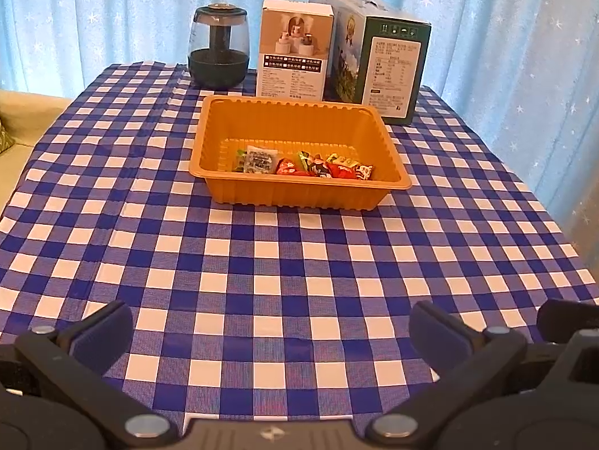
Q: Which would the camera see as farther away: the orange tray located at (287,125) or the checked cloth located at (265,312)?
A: the orange tray
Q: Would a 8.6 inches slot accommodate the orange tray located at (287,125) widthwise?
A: no
